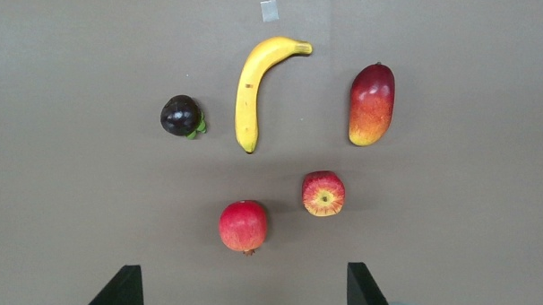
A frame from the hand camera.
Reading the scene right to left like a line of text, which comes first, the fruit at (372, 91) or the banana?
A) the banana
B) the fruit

B)

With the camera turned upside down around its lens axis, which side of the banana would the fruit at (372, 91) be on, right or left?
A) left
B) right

A)

